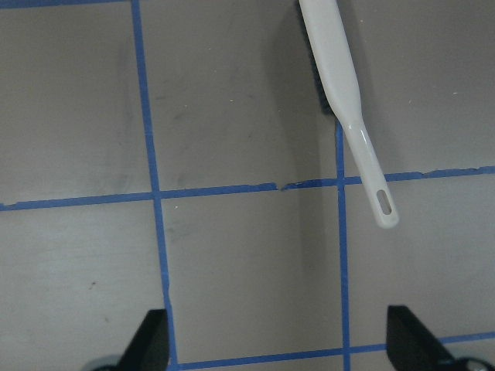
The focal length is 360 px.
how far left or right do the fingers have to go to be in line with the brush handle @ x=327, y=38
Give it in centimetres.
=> right: 7.2
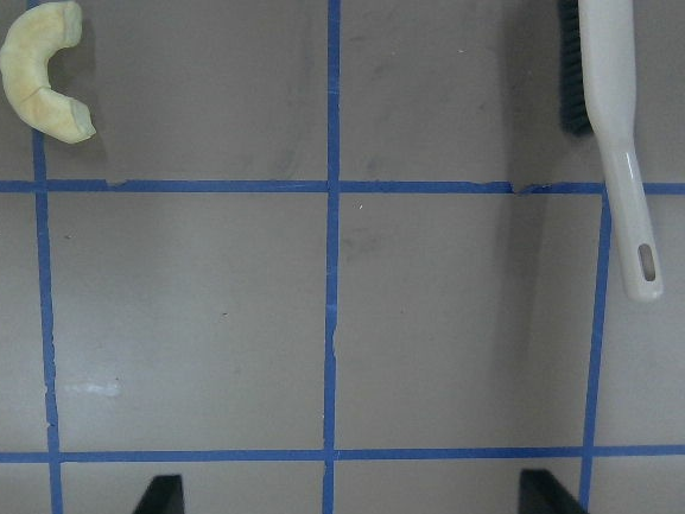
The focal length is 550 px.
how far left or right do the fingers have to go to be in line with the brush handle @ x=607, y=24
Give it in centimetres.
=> right: 21.1
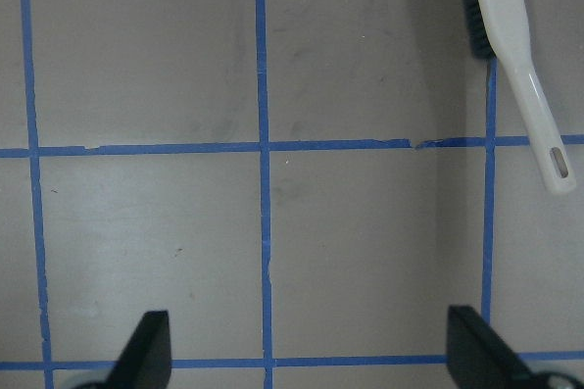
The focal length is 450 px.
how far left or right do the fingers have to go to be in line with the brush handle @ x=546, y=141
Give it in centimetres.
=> right: 22.8
